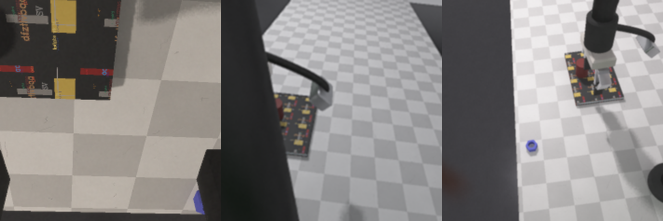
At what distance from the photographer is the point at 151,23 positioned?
191 mm

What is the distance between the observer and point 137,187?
31.3 cm

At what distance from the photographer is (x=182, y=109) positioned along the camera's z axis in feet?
0.792

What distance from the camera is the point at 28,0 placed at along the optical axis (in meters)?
0.164
